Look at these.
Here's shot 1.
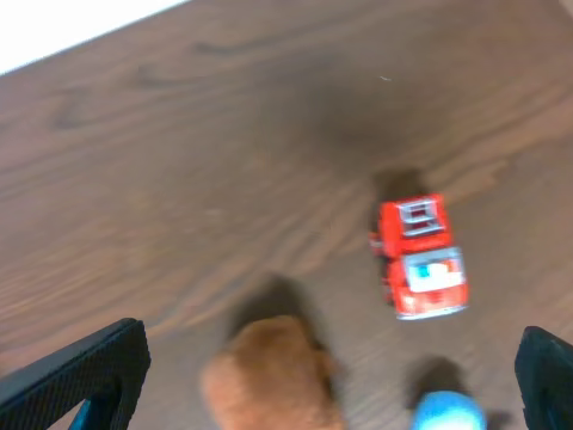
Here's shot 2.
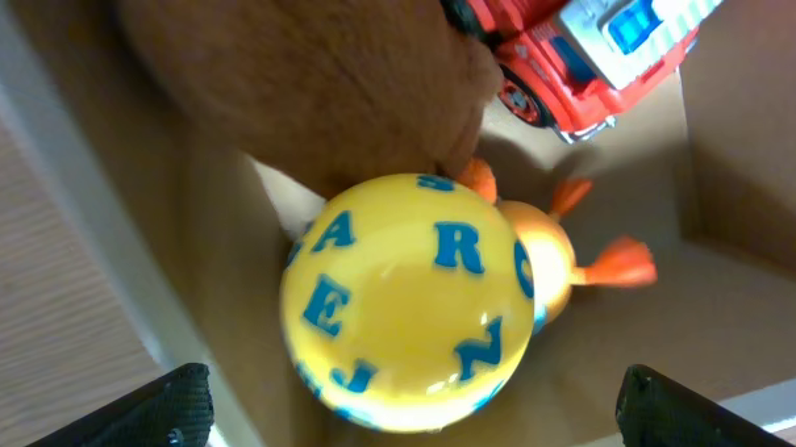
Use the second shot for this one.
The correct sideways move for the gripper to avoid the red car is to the left.
